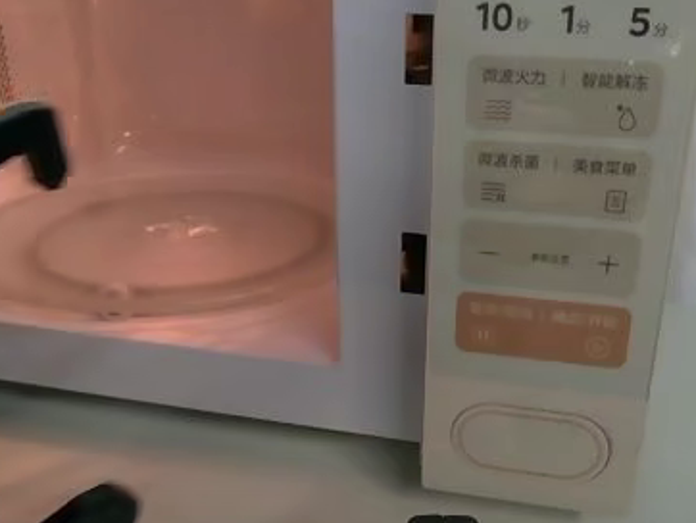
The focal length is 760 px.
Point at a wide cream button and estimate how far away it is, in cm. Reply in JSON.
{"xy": [531, 439], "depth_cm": 27.7}
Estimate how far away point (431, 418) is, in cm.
28.2
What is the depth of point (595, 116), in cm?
23.0
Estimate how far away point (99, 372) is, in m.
0.34
